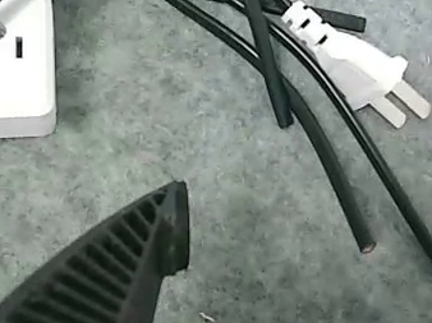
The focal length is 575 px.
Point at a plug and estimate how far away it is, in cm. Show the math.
Position in the image: (356, 63)
Endpoints: (296, 38), (430, 112)
Apparent span = √((430 − 296)² + (112 − 38)²) = 153 px
True span ≈ 5.1 cm
Depth = focal length × true span ÷ apparent span = 575 × 5.1 ÷ 153 = 19.2 cm
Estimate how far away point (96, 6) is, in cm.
18.7
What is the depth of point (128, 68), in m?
0.18
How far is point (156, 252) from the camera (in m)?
0.11
